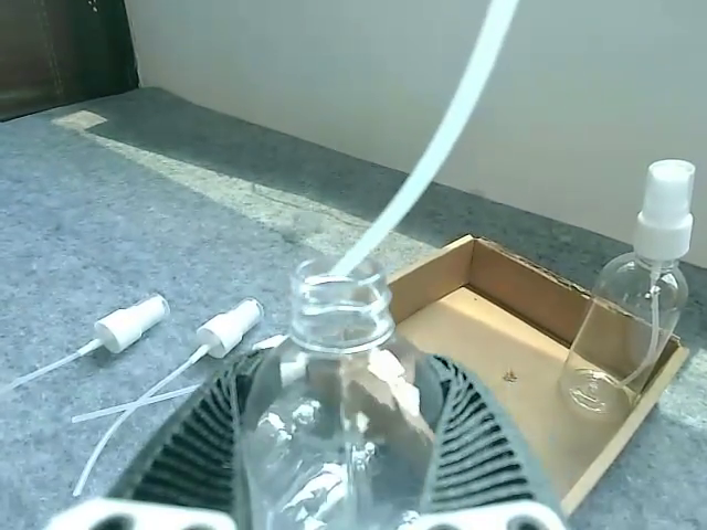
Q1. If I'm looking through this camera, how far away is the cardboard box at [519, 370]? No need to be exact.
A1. Around 309 millimetres.

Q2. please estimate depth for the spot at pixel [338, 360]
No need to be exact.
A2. Around 102 millimetres.

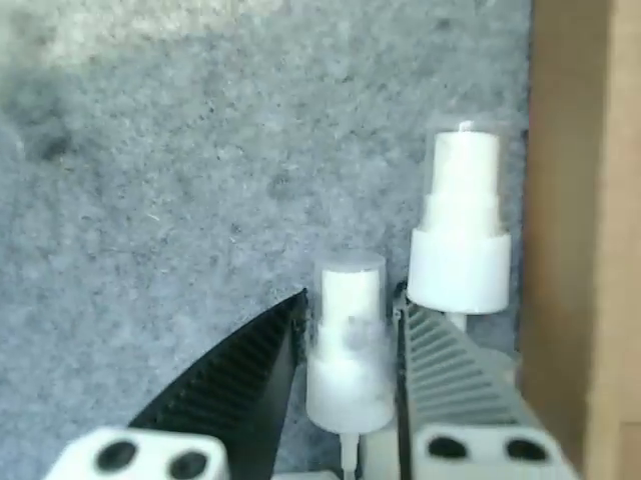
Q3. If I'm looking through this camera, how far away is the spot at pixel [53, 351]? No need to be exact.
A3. Around 132 millimetres.

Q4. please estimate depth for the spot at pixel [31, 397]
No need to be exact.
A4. Around 138 millimetres.

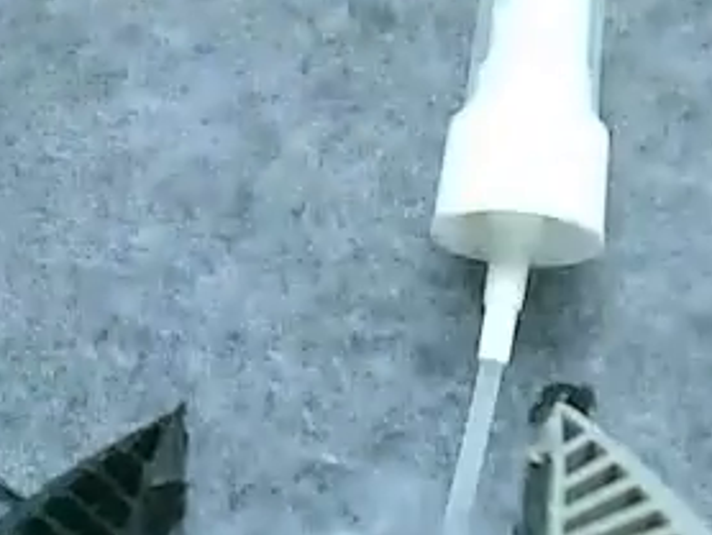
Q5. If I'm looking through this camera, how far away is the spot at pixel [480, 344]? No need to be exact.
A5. Around 155 millimetres.

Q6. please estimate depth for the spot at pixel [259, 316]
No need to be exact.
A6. Around 176 millimetres.

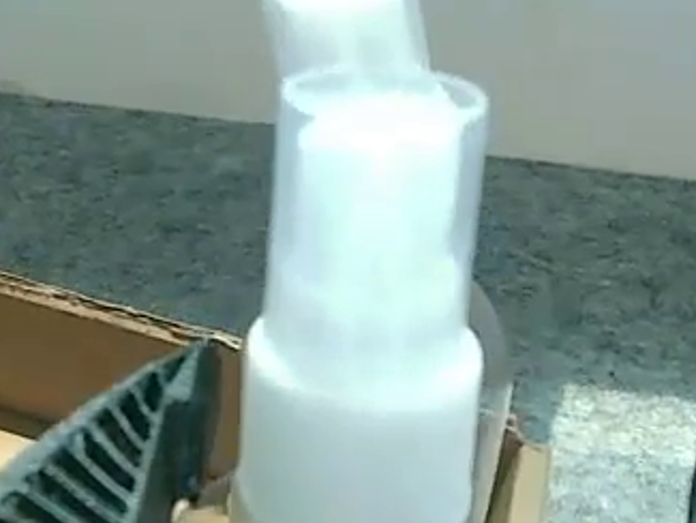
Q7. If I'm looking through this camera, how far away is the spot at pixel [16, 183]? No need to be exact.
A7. Around 319 millimetres.

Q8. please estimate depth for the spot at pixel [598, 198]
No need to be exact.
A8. Around 333 millimetres.

